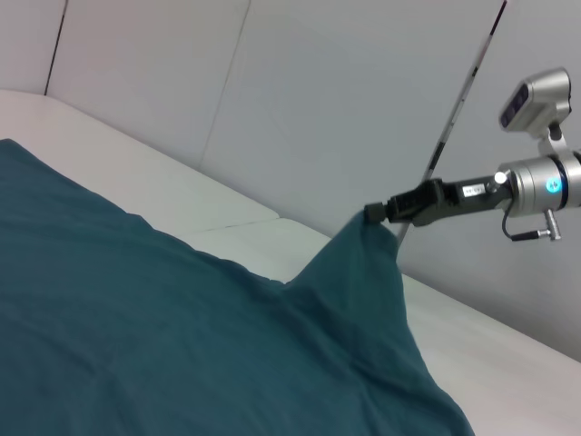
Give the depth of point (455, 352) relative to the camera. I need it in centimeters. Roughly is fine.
roughly 62cm
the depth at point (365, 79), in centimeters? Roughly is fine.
roughly 85cm
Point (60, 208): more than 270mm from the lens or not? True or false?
true
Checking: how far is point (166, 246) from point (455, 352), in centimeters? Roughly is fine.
roughly 34cm
